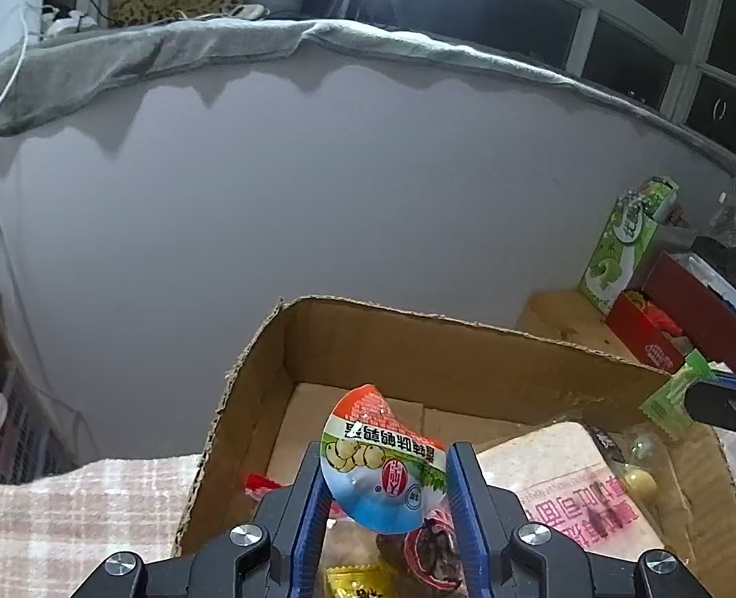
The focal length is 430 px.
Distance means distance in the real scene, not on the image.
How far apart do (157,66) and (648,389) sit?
55.9cm

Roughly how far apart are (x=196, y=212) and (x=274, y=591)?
535 mm

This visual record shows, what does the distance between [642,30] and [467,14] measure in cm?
83.5

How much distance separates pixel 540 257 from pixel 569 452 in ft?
2.17

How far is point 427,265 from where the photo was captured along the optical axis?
706 mm

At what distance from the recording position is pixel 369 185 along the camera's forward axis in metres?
0.59

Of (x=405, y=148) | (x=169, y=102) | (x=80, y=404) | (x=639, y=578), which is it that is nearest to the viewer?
(x=639, y=578)

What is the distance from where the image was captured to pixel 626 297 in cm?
74.8

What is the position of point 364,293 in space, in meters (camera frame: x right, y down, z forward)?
(-0.006, -0.010, 0.700)

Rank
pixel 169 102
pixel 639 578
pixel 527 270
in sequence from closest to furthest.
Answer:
pixel 639 578 → pixel 169 102 → pixel 527 270

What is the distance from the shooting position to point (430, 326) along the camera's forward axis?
0.23 m

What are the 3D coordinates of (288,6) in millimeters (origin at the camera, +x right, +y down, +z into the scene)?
(-201, -724, 860)

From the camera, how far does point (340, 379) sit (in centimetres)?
24.7

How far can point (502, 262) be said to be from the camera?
0.76 metres

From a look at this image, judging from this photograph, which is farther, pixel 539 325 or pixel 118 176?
pixel 539 325

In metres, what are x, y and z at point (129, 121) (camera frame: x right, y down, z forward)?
(-0.287, -0.220, 0.426)

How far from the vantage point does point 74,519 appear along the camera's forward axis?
6.18 inches

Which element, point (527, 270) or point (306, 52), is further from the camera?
point (527, 270)

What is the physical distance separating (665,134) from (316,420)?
882mm

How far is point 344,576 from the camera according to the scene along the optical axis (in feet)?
0.50

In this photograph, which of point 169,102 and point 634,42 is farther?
point 634,42

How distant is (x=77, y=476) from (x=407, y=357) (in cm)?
20.0

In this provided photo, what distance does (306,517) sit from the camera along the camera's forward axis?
8.4 cm
